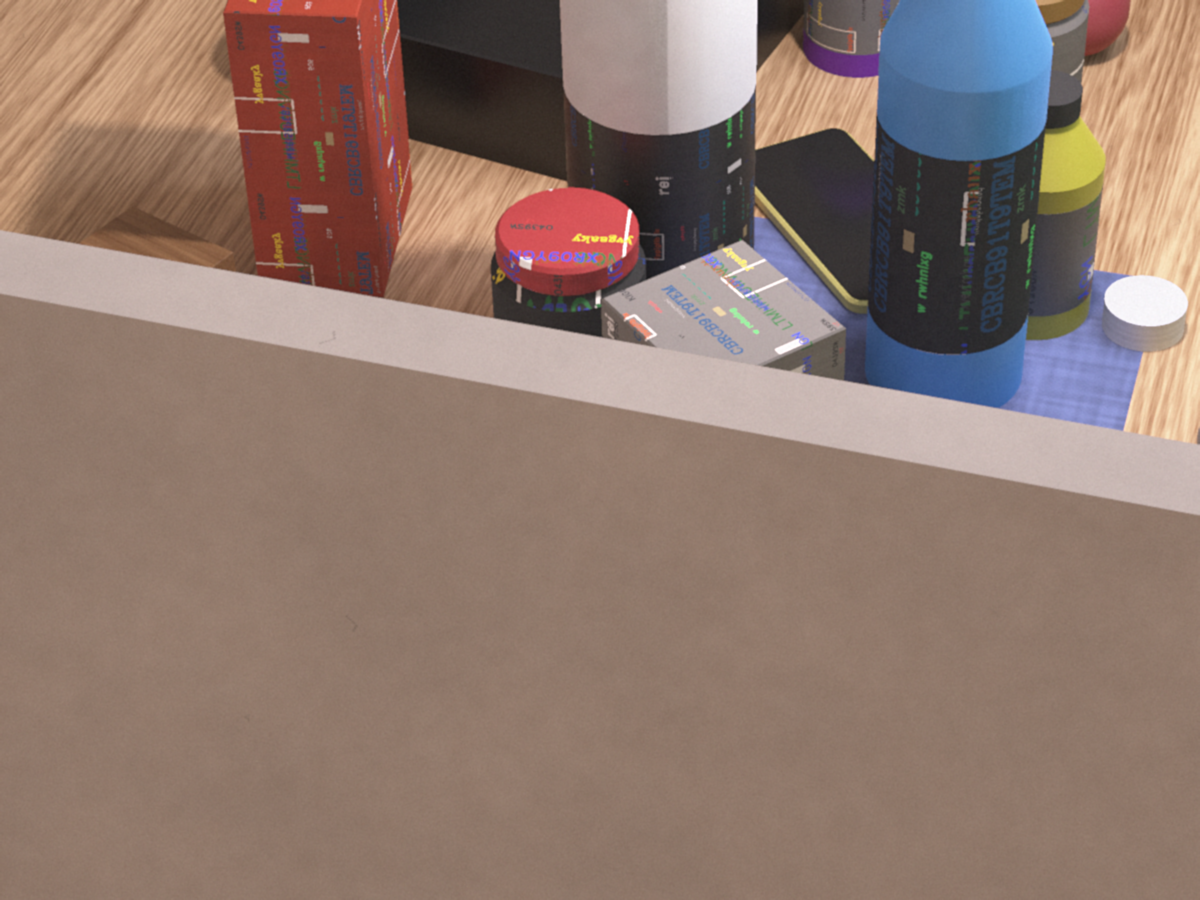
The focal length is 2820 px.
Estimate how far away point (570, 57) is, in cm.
125.7
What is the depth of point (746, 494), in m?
0.556
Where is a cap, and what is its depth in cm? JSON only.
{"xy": [1144, 313], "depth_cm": 137.2}
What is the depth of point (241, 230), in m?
1.470
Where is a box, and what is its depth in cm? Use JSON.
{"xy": [322, 137], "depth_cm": 136.1}
